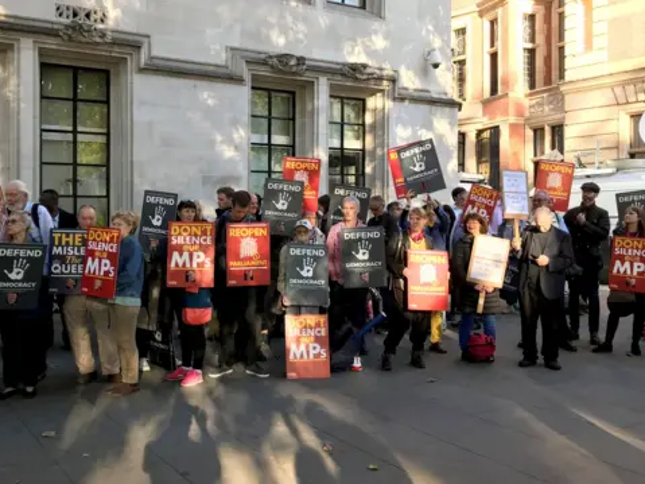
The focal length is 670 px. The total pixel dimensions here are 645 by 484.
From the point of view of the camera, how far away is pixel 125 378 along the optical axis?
628cm

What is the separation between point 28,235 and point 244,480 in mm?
3415

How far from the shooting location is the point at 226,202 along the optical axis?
811 centimetres

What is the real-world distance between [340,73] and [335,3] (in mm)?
1402

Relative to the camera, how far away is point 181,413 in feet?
18.6

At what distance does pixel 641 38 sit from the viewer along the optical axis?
1002 inches

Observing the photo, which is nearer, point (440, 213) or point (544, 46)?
point (440, 213)

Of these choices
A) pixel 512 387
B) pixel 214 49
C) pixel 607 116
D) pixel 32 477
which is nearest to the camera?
pixel 32 477

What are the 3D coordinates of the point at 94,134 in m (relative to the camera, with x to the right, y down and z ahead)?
(-3.77, -1.79, 10.83)

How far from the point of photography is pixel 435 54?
45.2 ft

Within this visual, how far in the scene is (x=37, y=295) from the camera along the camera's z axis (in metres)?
5.95

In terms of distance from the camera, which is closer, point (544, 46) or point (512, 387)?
point (512, 387)

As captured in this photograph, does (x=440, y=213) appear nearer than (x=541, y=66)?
Yes

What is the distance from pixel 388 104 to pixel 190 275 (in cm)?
810

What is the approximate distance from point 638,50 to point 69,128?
2240cm

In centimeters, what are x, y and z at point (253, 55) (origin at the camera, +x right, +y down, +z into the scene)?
(-121, -327, 1167)

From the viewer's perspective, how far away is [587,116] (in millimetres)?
27406

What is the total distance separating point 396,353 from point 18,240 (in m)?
4.59

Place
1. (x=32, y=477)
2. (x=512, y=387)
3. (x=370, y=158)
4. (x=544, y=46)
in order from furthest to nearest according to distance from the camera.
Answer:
(x=544, y=46) → (x=370, y=158) → (x=512, y=387) → (x=32, y=477)

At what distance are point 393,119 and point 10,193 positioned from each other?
28.5 ft

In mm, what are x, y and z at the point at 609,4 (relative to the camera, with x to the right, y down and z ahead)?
(11203, -9283, 26849)

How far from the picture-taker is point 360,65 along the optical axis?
42.3 ft

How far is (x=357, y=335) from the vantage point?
7.52 m
